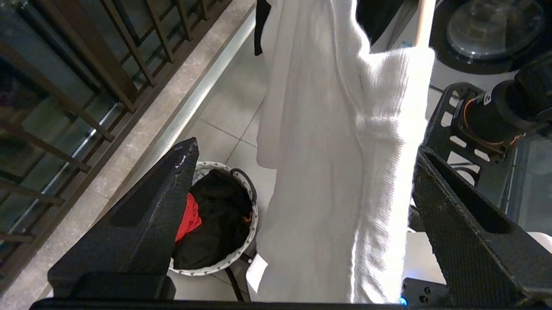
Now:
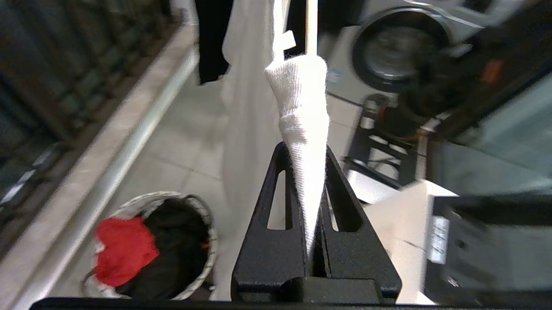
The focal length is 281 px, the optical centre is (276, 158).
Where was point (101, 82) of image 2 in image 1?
[161, 46]
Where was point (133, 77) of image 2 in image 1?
[191, 41]
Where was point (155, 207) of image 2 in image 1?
[201, 175]
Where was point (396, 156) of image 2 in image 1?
[475, 163]
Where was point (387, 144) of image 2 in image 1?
[468, 147]
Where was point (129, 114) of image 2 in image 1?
[185, 79]
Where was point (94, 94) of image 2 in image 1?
[154, 57]
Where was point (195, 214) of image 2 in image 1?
[240, 188]
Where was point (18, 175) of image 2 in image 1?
[85, 131]
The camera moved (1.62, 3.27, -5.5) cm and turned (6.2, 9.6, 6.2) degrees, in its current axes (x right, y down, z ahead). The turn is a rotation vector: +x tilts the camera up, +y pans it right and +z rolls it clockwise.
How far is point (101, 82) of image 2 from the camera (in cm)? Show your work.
Same point in image 1: (161, 46)
Lens distortion: small
Without the rotation = (161, 46) rotated by (-6.2, -9.6, -6.2) degrees = (96, 88)
Disparity in y = 88 - 82 = 6 px, too small to triangulate
Depth by eye ≈ 106.5 cm
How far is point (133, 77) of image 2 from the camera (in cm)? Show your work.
Same point in image 1: (191, 41)
Lens distortion: small
Without the rotation = (191, 41) rotated by (-6.2, -9.6, -6.2) degrees = (130, 81)
Disparity in y = 81 - 77 = 4 px, too small to triangulate
Depth by eye ≈ 116.1 cm
